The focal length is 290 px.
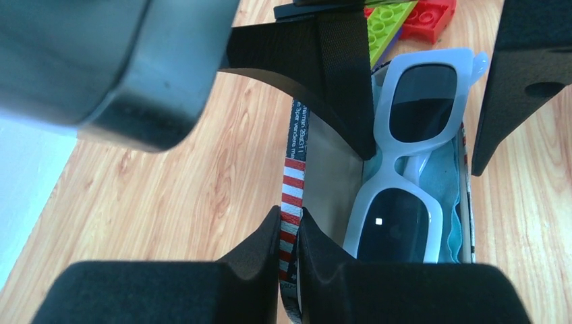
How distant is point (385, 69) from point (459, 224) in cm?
9.6

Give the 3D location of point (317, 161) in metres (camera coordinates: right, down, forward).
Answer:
(0.013, -0.002, 0.144)

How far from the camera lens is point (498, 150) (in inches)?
8.87

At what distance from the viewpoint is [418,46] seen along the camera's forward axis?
0.290 m

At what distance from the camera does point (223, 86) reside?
392 mm

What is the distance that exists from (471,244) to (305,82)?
0.106 metres

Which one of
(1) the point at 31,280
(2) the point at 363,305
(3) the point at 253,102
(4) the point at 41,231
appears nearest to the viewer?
(2) the point at 363,305

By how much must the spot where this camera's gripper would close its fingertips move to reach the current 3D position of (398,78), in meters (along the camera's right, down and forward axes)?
(0.063, -0.068, 0.018)

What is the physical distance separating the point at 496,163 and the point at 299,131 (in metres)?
0.181

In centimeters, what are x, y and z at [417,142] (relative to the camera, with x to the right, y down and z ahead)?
(6.7, -1.2, 15.3)

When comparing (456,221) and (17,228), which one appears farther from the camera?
(17,228)

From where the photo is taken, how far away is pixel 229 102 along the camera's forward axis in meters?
0.373

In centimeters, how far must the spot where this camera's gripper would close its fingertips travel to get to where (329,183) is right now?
2.2

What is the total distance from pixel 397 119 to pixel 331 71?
0.063 m

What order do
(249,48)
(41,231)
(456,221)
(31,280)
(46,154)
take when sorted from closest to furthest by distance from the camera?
(249,48), (456,221), (31,280), (41,231), (46,154)

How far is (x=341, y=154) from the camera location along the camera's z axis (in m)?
0.160

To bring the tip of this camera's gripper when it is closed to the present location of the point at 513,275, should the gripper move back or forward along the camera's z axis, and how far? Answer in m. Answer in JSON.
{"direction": "forward", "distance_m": 0.042}

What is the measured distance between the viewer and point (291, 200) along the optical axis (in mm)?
121

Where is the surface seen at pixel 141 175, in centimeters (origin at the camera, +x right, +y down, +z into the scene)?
(-19.9, 1.5, 38.7)

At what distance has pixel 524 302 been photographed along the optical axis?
18.5 cm

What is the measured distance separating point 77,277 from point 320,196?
12.0 cm

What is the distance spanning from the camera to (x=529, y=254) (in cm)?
19.3

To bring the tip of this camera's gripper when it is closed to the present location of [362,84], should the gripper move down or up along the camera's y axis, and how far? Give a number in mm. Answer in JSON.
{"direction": "up", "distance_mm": 57}

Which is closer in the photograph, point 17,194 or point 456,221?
point 456,221

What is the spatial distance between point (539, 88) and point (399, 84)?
97mm

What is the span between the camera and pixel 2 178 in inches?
16.73

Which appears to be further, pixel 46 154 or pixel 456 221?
pixel 46 154
